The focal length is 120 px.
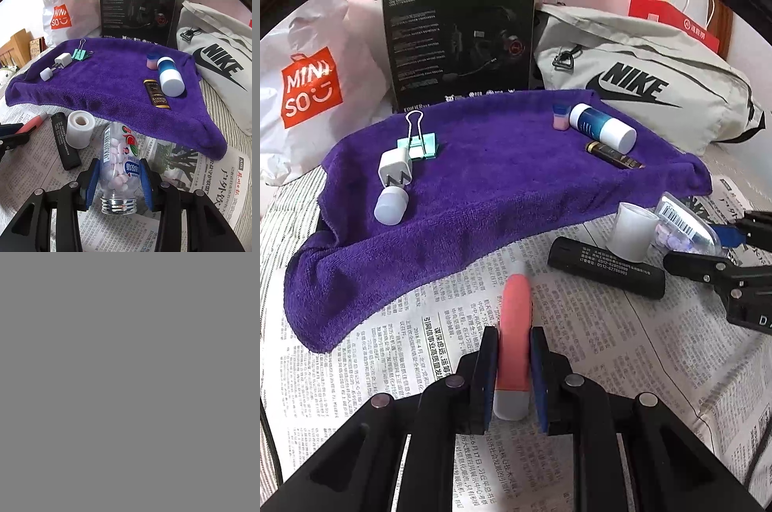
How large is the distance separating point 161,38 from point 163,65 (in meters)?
0.170

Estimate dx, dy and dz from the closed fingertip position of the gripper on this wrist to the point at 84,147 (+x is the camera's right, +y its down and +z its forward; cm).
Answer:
(-4.1, -1.8, 0.2)

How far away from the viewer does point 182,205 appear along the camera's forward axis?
2.39 inches

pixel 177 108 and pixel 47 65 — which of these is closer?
pixel 177 108

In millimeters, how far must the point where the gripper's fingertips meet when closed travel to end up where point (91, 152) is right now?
35

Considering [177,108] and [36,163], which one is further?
[177,108]

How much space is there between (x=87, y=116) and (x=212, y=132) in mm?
135

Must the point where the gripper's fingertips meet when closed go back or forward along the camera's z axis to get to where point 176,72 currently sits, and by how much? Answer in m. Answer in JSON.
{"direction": "forward", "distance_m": 0.026}

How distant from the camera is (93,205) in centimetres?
9.6

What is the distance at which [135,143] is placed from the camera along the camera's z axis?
0.109m

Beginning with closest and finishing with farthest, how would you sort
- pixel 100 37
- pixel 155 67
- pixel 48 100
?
1. pixel 48 100
2. pixel 155 67
3. pixel 100 37

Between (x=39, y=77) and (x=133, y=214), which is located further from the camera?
(x=39, y=77)

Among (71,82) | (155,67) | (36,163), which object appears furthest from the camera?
(155,67)

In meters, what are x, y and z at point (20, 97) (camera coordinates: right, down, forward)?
(-0.207, -0.060, 0.162)

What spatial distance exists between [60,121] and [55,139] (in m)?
0.024

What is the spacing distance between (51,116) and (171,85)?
17.0cm

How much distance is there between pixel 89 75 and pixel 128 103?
123mm

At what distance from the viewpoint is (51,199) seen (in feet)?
0.187

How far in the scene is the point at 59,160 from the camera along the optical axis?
0.389ft

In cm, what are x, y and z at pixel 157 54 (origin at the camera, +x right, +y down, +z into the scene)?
(5.9, -13.2, 18.7)

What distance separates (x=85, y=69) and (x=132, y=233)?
0.264m

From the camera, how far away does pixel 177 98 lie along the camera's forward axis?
0.171m

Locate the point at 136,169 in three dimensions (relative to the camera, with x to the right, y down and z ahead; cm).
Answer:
(0.9, 3.6, 9.5)

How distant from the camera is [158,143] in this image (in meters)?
0.135

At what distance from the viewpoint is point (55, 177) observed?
0.350 ft

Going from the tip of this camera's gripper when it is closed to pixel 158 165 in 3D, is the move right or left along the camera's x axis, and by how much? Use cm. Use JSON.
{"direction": "right", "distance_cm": 4.2}

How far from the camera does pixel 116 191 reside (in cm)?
8.0
